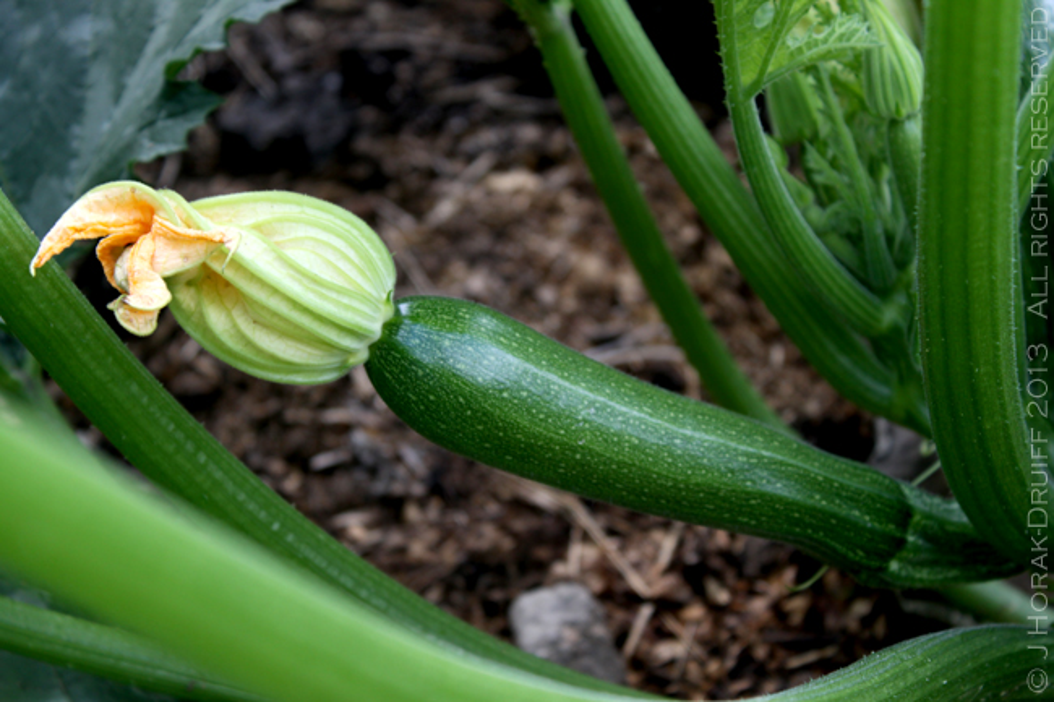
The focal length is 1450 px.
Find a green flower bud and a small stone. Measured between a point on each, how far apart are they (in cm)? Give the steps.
Green flower bud: at (240, 273), depth ≈ 32.9 cm
Small stone: at (566, 629), depth ≈ 46.0 cm
Gap in the image plane ≈ 13.1 cm
Depth gap = 46.0 - 32.9 = 13.1 cm
Distance = √(gap in the image plane² + depth gap²) = √(13.1² + 13.1²) = 18.5 cm
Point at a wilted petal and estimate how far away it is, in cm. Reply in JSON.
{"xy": [102, 218], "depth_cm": 31.5}
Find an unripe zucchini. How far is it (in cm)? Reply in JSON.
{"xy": [659, 448], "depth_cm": 36.3}
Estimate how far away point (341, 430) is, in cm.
53.9
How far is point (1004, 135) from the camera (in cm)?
29.5
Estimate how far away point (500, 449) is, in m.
0.362
